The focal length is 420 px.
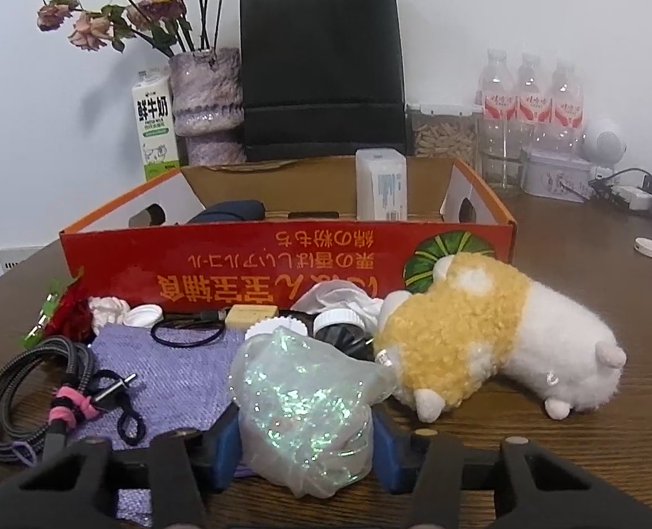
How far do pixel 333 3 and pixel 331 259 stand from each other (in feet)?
1.649

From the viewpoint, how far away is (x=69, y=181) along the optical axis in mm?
921

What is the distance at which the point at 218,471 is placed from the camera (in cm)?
8.8

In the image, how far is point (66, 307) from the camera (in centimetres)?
24.5

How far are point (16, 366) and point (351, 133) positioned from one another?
0.553 metres

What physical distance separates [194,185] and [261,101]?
0.760 feet

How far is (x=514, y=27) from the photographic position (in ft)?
1.957

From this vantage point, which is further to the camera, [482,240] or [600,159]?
[600,159]

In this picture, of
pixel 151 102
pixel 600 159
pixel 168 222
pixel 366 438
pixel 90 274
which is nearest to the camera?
pixel 366 438

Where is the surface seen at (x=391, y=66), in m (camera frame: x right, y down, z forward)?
(0.099, -0.300, 0.574)

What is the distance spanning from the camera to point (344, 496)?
157 mm

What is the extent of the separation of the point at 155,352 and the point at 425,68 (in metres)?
0.654

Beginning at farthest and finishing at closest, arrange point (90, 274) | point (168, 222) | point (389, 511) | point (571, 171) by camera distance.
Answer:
point (571, 171)
point (168, 222)
point (90, 274)
point (389, 511)

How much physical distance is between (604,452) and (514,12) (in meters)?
0.715

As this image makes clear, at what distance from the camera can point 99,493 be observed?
0.199 ft

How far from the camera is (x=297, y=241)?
261 mm

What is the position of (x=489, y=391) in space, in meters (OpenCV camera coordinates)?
(0.092, 0.068, 0.212)

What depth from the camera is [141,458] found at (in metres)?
0.085

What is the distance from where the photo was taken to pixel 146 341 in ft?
0.802

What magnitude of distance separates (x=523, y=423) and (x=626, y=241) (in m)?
0.372

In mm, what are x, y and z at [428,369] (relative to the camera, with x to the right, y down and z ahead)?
(46, 46, 177)

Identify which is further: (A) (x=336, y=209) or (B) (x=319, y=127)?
(B) (x=319, y=127)
